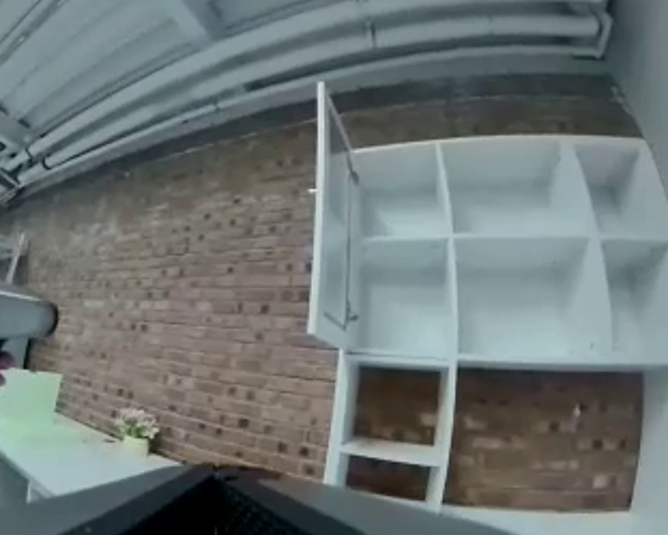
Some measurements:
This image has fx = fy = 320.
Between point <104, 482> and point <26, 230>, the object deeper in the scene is point <26, 230>.
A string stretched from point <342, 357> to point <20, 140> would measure 2.97 meters.
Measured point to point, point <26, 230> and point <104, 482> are 2.53 meters apart.
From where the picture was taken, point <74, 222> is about 1.80 meters away.
